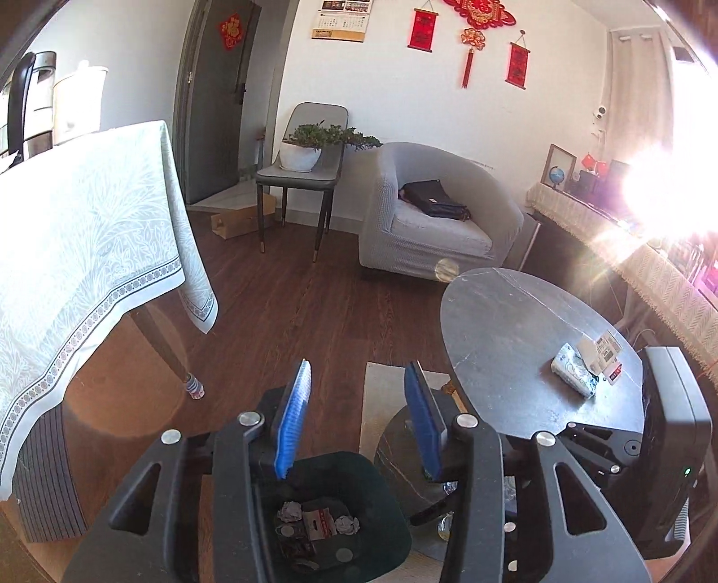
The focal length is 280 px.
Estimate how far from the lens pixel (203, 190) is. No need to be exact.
Around 80in.
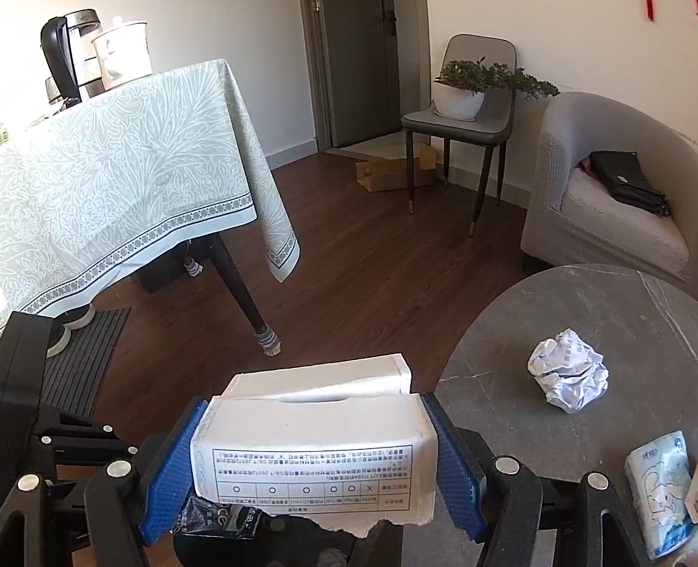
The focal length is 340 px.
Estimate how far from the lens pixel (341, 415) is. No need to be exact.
Around 4in.
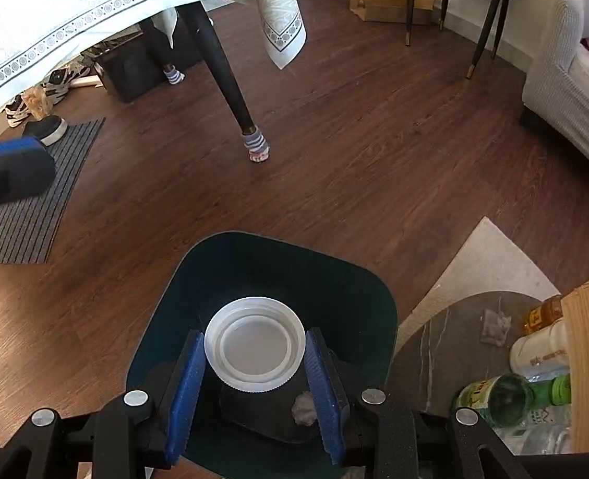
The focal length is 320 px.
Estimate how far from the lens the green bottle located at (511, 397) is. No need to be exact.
Around 10in.
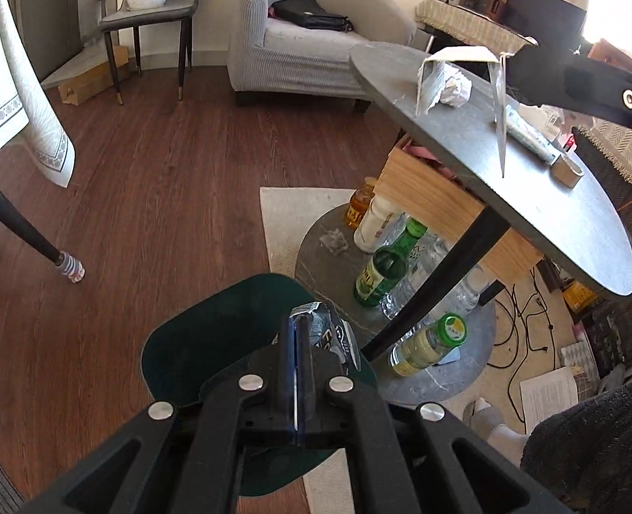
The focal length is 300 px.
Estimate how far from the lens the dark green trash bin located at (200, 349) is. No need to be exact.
Around 15in.
